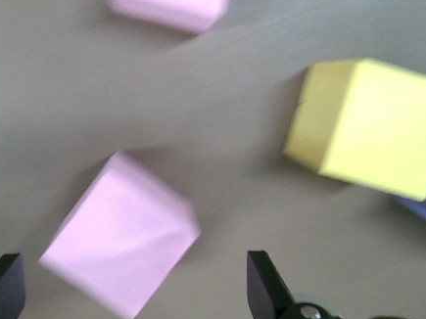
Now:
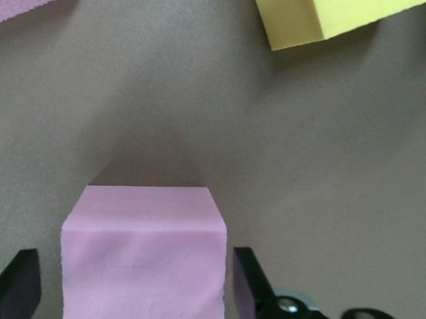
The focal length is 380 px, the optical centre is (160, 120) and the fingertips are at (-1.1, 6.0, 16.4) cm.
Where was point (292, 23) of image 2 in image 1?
[306, 148]
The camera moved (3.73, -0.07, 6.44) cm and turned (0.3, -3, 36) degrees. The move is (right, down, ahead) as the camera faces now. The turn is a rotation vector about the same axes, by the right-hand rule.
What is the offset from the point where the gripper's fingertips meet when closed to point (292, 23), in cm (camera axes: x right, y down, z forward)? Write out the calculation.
Match in image 1: (306, 148)
Lens distortion: small
Without the rotation = (306, 148) rotated by (-0.3, 3, -36) degrees = (317, 51)
Disparity in y = 51 - 23 = 28 px
Pixels from centre = 51 - 120 = -69 px
Depth = (focal length * move down - pixels from centre * move ahead) / disparity = (380 * (-0.07) - (-69) * 6.44) / 28 = (-26.6 - (-444.36)) / 28 = 417.76 / 28 = 14.9 cm
Right of the camera = (x - centre x) * depth / focal length = (292 - 160) * 14.9 / 380 = 5.2 cm
Down from the camera = (y - centre y) * depth / focal length = (23 - 120) * 14.9 / 380 = -3.8 cm
Offset = (right, down, depth) - fingertips = (5.2, -3.8, 14.9) - (-1.1, 6.0, 16.4) = (6.3, -9.8, -1.5) cm
If I closed now, would that point be between the fingertips? no
